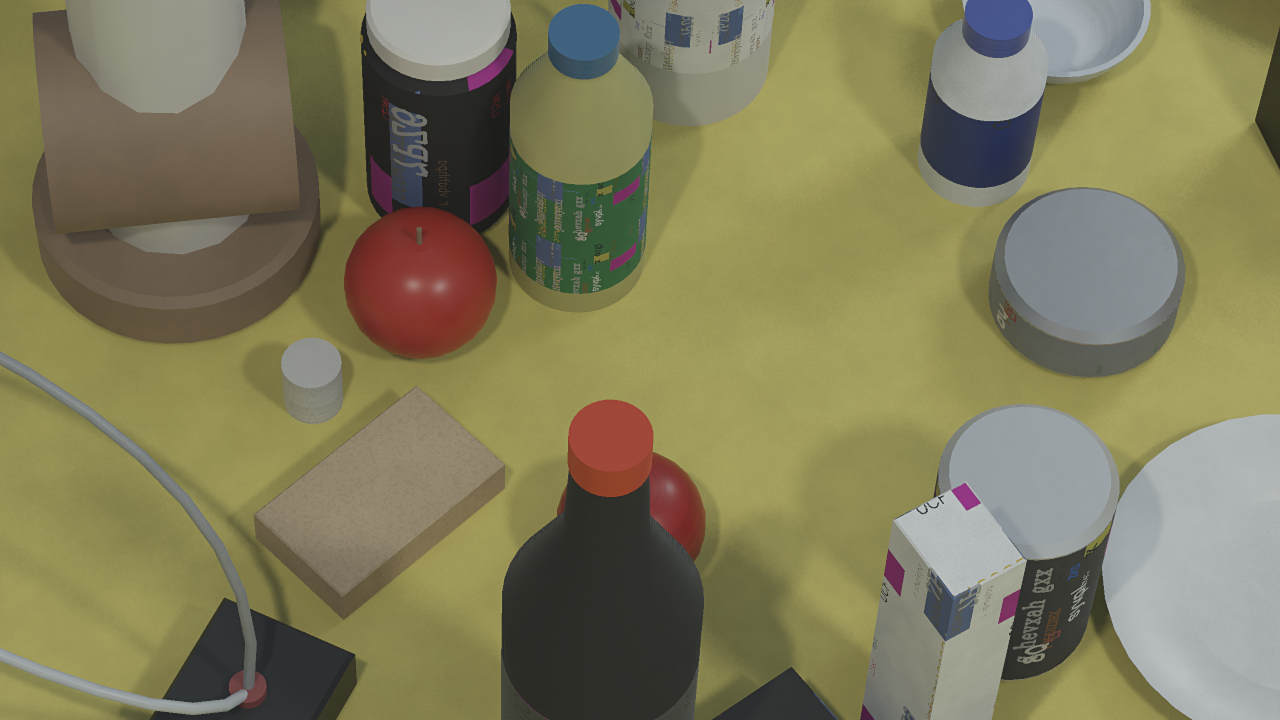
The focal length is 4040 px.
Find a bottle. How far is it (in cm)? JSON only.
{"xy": [579, 166], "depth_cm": 171.7}
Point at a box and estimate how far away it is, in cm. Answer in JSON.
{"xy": [379, 502], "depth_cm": 172.8}
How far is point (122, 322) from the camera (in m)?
1.782
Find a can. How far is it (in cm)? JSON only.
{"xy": [1086, 282], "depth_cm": 178.6}
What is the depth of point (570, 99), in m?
1.702
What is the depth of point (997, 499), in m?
1.635
